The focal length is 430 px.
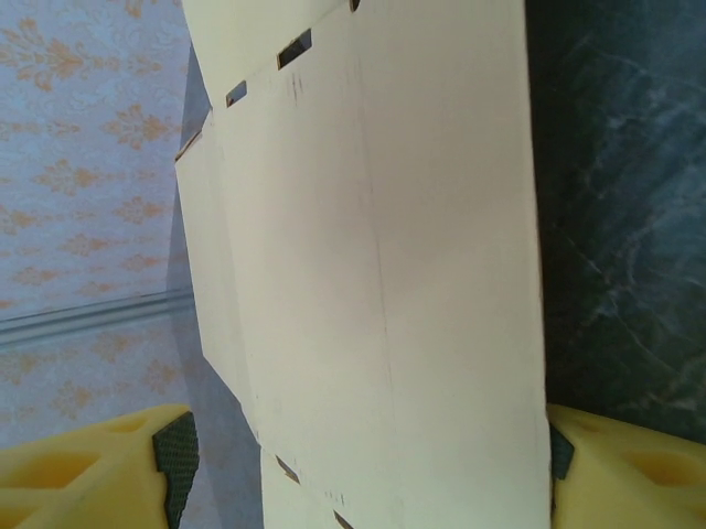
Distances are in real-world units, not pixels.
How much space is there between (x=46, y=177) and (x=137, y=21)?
0.645 ft

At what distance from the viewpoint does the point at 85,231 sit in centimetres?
50.3

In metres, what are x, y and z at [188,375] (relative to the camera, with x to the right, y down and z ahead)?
(-0.248, 0.168, 0.630)

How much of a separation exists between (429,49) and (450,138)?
0.055 feet

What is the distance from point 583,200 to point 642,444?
0.045 meters

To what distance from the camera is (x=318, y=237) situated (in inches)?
4.83

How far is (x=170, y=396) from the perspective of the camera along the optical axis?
2.293 ft

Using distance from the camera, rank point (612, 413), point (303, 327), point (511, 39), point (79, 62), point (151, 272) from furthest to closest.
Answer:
1. point (151, 272)
2. point (79, 62)
3. point (303, 327)
4. point (612, 413)
5. point (511, 39)

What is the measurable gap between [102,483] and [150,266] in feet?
2.076

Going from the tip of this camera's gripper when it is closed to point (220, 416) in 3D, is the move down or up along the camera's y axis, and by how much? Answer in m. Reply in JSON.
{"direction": "down", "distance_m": 0.131}

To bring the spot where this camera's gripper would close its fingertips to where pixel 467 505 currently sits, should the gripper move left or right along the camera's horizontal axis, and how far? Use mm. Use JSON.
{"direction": "right", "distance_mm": 23}

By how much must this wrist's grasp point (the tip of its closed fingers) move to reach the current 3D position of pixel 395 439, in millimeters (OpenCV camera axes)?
(9, 10, 15)

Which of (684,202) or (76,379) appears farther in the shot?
(76,379)

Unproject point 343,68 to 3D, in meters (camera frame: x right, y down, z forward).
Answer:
(-0.003, -0.044, 0.099)

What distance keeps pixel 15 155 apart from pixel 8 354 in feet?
1.367

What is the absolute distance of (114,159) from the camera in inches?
16.20

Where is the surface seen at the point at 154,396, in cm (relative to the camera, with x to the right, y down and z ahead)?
(-32.6, 21.8, 69.0)

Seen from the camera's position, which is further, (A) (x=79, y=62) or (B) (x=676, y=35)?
(A) (x=79, y=62)

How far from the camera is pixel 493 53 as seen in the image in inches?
2.67

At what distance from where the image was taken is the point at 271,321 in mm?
162

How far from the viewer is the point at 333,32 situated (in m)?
0.100

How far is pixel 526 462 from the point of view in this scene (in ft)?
0.258

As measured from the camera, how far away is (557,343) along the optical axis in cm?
9.4

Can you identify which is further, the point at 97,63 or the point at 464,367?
the point at 97,63

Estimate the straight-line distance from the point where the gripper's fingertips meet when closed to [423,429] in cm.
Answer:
1.6

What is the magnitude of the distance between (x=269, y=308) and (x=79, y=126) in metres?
0.316

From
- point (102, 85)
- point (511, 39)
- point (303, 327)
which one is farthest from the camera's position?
point (102, 85)
